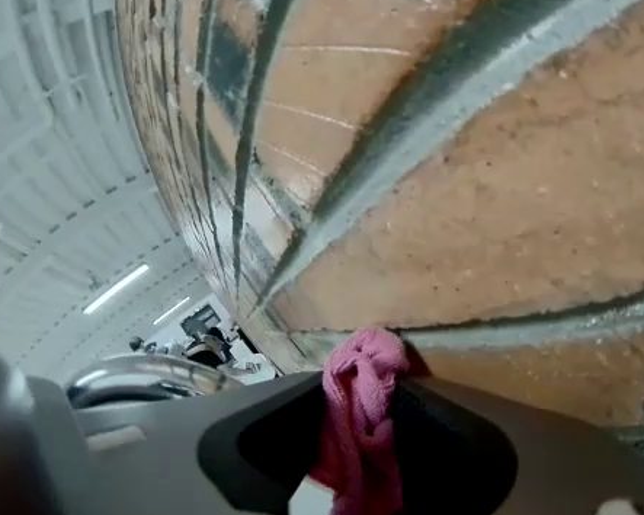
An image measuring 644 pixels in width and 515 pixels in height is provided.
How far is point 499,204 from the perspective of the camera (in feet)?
0.124

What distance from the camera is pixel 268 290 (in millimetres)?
260

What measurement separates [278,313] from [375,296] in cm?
22.6

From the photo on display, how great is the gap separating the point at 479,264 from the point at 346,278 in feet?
0.210

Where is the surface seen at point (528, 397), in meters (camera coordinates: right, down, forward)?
(0.077, 0.055, 0.052)

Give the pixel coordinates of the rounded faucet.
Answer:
[138,377]

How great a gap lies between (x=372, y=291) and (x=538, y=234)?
69 millimetres

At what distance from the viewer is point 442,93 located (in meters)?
0.035

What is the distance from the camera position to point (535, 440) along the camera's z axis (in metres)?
0.029

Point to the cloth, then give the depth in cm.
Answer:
[364,435], 7.5 cm

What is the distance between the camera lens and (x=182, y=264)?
4454 mm

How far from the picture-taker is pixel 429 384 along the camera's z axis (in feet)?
0.241

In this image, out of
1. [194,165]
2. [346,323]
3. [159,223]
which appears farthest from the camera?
[159,223]

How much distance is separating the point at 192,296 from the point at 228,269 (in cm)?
575.1

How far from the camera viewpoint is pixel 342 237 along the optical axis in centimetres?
9.0

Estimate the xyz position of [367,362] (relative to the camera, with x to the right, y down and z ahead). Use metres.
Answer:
(0.019, 0.047, 0.090)

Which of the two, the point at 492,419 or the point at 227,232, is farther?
the point at 227,232

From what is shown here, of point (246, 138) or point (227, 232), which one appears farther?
point (227, 232)

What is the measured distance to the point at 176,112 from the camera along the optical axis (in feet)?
0.610
